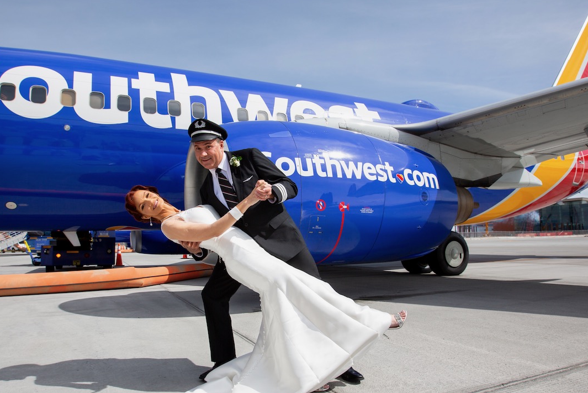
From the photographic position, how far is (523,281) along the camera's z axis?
738 cm

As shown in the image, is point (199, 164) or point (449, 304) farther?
point (449, 304)

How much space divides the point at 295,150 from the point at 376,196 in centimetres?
118

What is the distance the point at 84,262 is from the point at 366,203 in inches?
298

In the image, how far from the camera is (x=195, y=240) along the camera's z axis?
224 cm

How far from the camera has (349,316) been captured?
7.28 feet

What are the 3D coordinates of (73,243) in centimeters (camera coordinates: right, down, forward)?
(-478, 101, 870)

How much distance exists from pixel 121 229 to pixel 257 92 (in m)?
3.19

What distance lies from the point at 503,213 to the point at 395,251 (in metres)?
5.70

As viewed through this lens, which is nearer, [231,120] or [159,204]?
[159,204]

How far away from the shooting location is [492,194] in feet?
30.2

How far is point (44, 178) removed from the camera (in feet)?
16.7

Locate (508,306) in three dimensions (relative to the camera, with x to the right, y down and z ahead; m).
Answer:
(2.38, 1.24, 4.98)

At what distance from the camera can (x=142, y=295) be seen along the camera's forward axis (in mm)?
5732

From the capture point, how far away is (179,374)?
2.60 m

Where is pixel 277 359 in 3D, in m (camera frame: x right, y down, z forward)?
(-0.09, 0.86, 2.19)

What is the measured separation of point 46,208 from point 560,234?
6979cm

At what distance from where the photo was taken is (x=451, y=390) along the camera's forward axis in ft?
7.76

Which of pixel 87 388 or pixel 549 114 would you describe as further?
pixel 549 114

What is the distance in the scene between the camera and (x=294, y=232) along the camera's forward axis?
259 cm

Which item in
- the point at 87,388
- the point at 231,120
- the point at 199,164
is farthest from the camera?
the point at 231,120

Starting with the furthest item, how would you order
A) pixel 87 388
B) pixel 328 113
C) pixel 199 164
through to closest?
pixel 328 113 > pixel 199 164 > pixel 87 388

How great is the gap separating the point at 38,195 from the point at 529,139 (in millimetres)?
7566
